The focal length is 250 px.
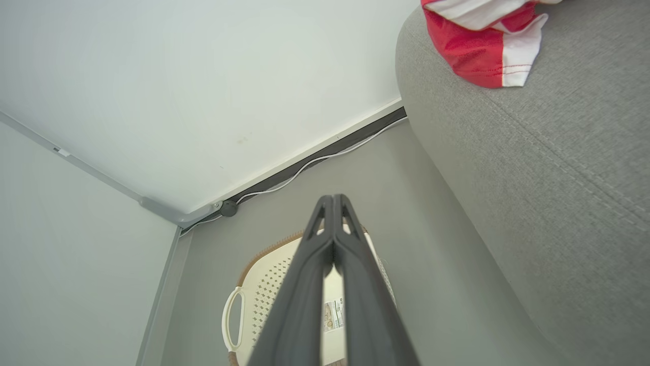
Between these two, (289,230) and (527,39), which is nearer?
(527,39)

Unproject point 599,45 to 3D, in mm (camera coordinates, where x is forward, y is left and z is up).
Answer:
(163, -191, 94)

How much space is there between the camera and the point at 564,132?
0.534 feet

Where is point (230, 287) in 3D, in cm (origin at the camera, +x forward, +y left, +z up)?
(66.4, 25.3, -28.4)

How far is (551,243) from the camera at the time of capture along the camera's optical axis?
171 mm

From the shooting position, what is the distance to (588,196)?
5.73 inches

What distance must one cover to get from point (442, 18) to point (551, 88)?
10.8 cm

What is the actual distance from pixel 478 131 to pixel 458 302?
0.29 metres

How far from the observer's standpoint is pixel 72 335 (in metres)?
0.50

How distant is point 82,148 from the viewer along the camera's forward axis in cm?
65.1

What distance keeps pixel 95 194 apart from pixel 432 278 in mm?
861

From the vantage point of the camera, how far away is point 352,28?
54.2 cm

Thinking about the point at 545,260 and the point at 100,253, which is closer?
the point at 545,260

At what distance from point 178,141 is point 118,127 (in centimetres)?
14.3

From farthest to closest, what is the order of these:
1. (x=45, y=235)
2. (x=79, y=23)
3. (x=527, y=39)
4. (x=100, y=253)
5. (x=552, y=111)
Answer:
(x=100, y=253), (x=45, y=235), (x=79, y=23), (x=527, y=39), (x=552, y=111)

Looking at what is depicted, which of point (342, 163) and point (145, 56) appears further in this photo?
point (342, 163)

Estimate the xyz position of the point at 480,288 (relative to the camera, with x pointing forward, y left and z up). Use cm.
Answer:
(38.3, -24.0, -16.7)

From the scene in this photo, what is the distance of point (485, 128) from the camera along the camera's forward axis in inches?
8.79

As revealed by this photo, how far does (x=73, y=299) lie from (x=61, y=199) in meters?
0.24

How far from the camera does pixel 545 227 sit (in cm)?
17.4

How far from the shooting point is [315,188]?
0.72 m

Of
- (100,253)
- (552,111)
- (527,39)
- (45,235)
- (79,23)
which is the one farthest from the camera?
(100,253)

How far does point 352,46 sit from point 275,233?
50.8cm
